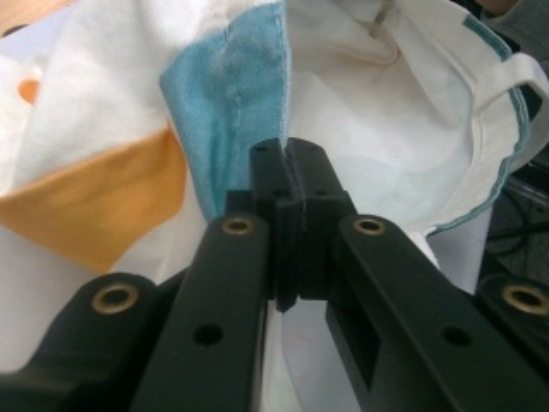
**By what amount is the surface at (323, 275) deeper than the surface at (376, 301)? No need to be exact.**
3 centimeters

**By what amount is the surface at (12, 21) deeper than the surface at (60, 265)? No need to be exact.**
17 centimeters

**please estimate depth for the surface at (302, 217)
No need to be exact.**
9 centimeters

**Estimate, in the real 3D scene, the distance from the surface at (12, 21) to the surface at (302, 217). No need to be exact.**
51 centimeters

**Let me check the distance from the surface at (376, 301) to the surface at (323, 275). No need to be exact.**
3 centimeters

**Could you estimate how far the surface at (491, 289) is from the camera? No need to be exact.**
7 centimeters

